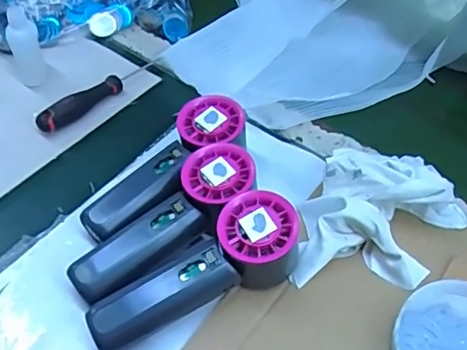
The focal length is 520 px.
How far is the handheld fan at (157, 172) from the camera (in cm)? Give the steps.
Edges: (80, 218), (243, 109)
True size ~ 16.5 cm
Size in pixels = sqrt((243 - 80)**2 + (218 - 109)**2) = 196 px
Depth = focal length * true size / size in pixels = 520 * 16.5 / 196 = 43.8 cm
